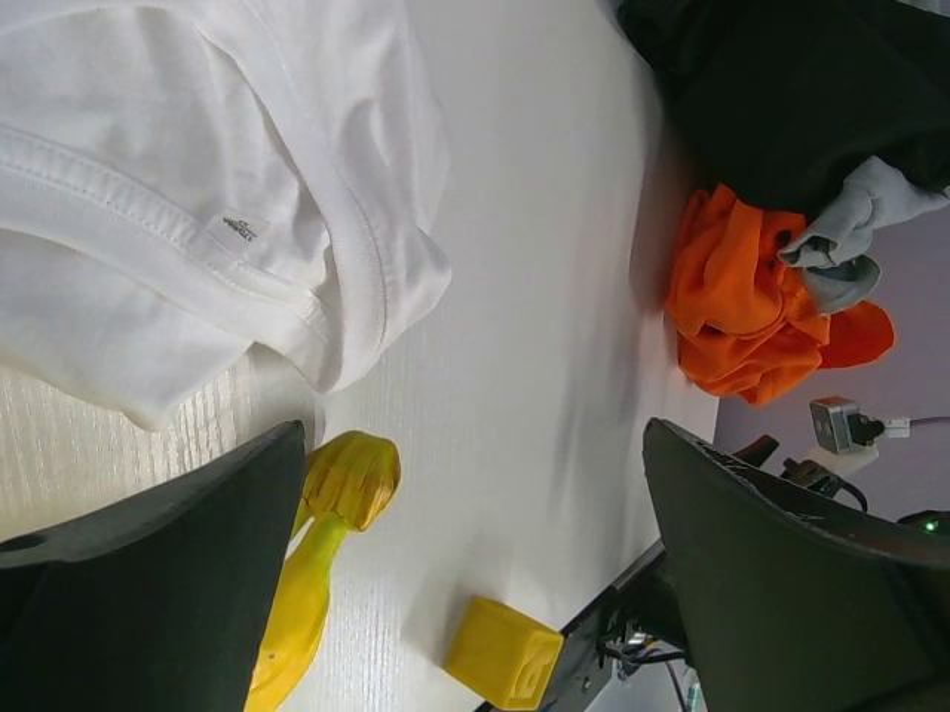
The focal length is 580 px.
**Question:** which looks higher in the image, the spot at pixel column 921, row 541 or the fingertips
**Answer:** the fingertips

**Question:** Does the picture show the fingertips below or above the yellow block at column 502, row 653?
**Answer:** above

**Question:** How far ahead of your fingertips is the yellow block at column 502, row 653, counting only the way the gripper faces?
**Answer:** approx. 1.3 centimetres

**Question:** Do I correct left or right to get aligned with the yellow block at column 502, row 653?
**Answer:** right

